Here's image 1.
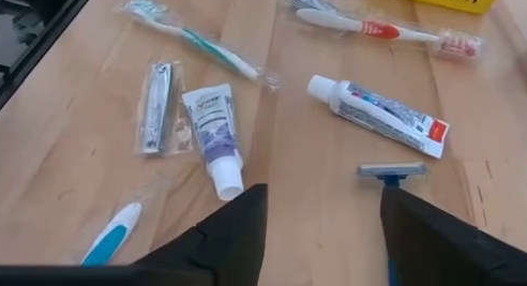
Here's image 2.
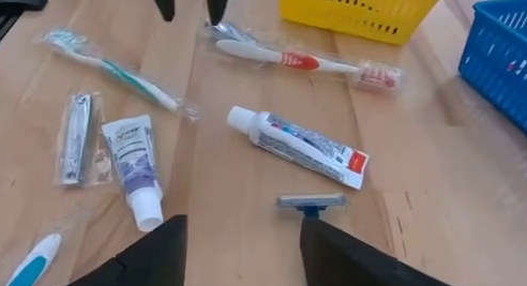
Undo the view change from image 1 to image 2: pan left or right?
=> left
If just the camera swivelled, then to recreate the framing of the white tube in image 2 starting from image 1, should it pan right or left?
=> right
